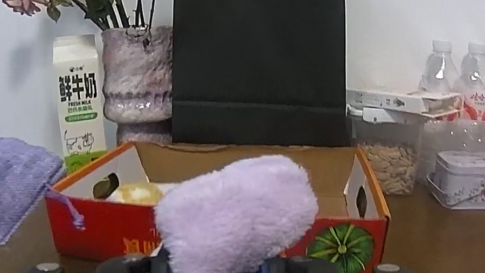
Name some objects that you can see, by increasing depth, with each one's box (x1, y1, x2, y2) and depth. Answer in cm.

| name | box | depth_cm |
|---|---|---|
| clear plastic food container | [348, 106, 426, 195] | 52.9 |
| stone flower vase | [102, 26, 172, 144] | 58.2 |
| milk carton | [53, 35, 107, 173] | 58.9 |

